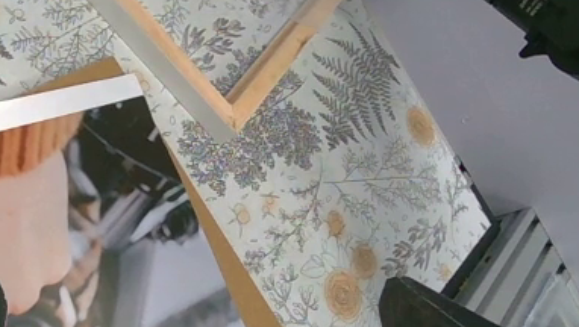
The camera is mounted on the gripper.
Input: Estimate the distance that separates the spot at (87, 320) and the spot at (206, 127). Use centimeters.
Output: 17cm.
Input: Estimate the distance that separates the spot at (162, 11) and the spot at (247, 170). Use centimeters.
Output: 13cm.
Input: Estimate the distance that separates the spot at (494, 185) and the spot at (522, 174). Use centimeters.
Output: 3cm.
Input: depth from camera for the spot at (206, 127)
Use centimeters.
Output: 46cm.
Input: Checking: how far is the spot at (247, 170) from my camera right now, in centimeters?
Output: 48cm.
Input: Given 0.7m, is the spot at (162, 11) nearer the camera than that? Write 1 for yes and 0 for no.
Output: 1
